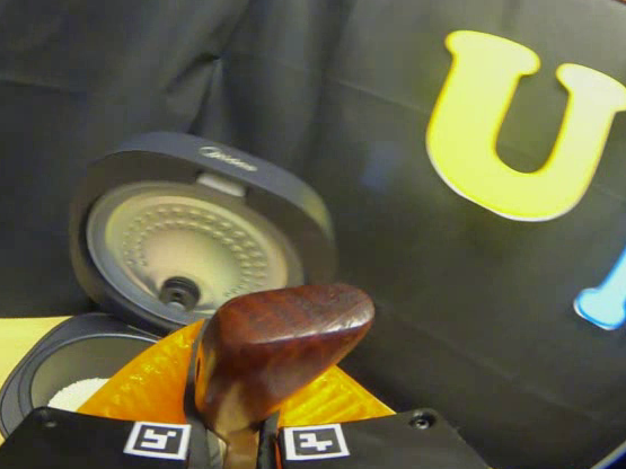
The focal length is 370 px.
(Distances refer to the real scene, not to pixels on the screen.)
point-to-point distance the spot at 262,44–the spot at 539,197	0.632 m
the spot at 262,44 z distance from camera	0.659 m
the spot at 148,94 depth (from camera)	0.636 m
real distance the spot at 435,19 to the spot at 391,79	0.164 m
estimated depth of the spot at 470,267	0.546 m
point-to-point distance the spot at 148,94–the spot at 43,239	0.492 m
